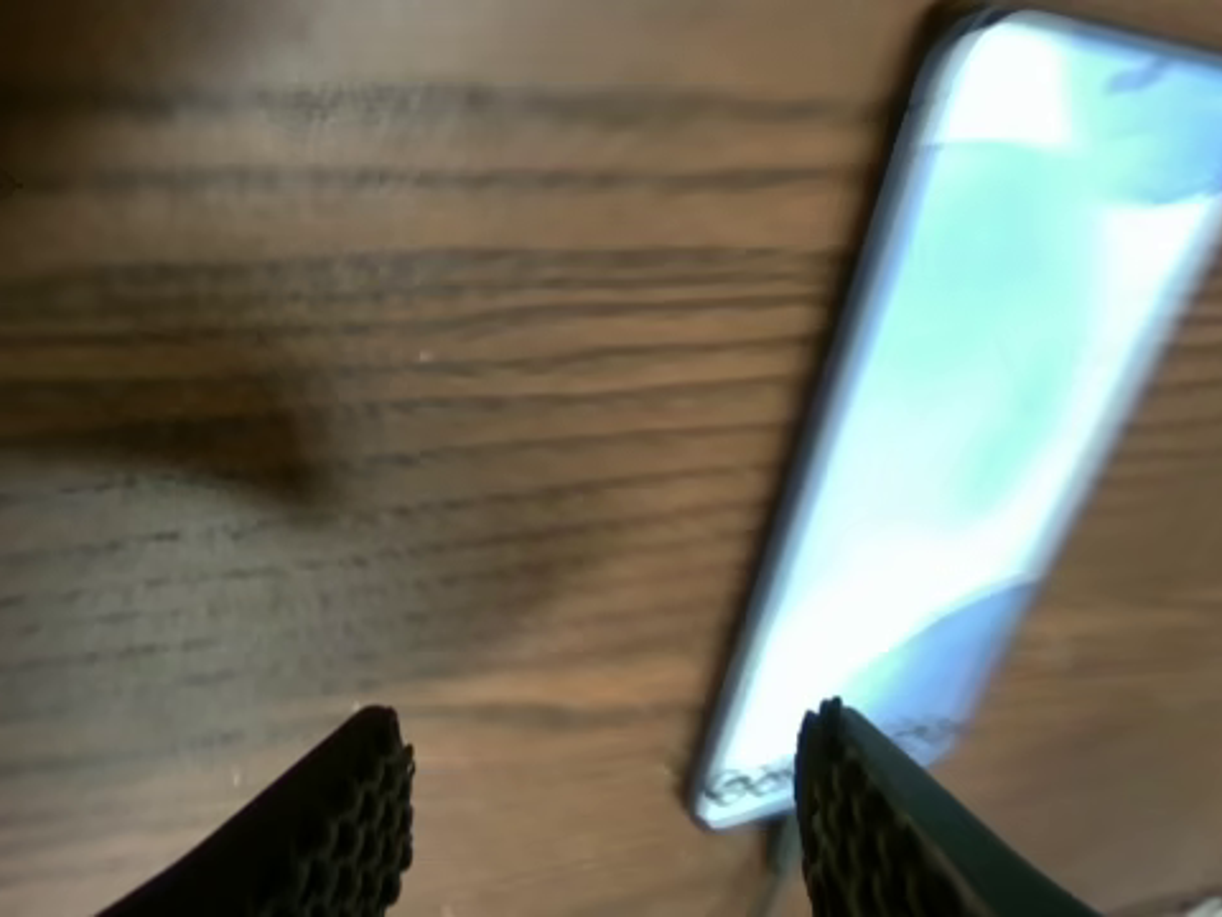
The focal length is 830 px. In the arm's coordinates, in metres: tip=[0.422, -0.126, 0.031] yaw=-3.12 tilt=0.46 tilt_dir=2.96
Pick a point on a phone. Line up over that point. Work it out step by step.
Phone: pixel (1088, 131)
Going straight down, the gripper lands at: (473, 572)
Gap right in the image ≈ 0.091 m
Gap up in the image ≈ 0.058 m
Image right, in the arm's axes = (cos(yaw), sin(yaw)) = (cos(-3.12), sin(-3.12)) = (-1.000, -0.022)
Image up, in the arm's axes = (-sin(yaw), cos(yaw)) = (0.022, -1.000)
Move = gap right × image right + gap up × image up = 0.091 × (-1.000, -0.022) + 0.058 × (0.022, -1.000) = (-0.090, -0.060) m
Goal = tip + move = (0.422, -0.126) + (-0.090, -0.060) = (0.332, -0.186) m
Length of the move = √((-0.090)² + (-0.060)²) = 0.108 m
Lined up to begin with (within 0.02 m)? 0.108 ≥ 0.02, so no
